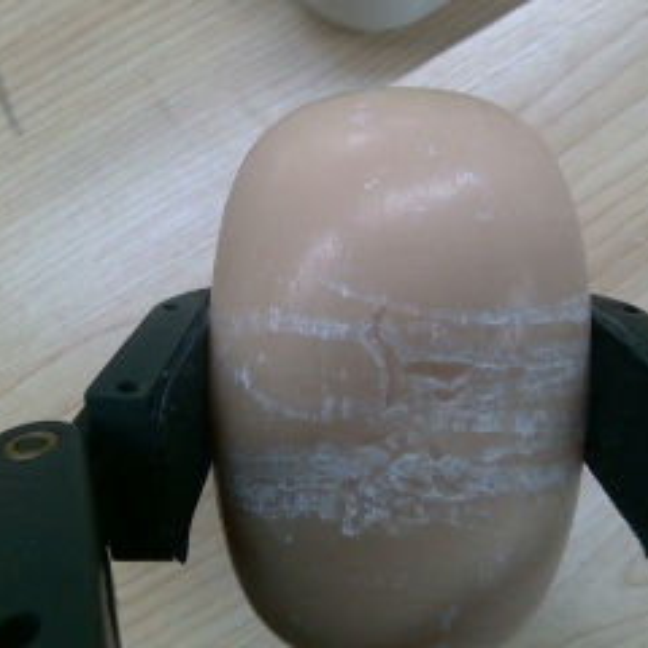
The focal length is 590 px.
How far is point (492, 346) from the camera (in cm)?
7.5
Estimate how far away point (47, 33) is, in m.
0.15
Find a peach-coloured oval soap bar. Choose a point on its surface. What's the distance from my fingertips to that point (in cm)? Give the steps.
Where the fingertips would meet: at (385, 357), depth ≈ 11.2 cm
Peach-coloured oval soap bar: at (400, 325), depth ≈ 7.2 cm
Forward = object depth − fingertip depth = 7.2 − 11.2 = -4.0 cm
Right of the fingertips ≈ -0.2 cm
Down from the fingertips ≈ -0.6 cm
Total distance = √(forward² + right² + down²) = √((-4.0)² + (-0.2)² + (-0.6)²) = 4.0 cm
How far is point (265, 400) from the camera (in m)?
0.08
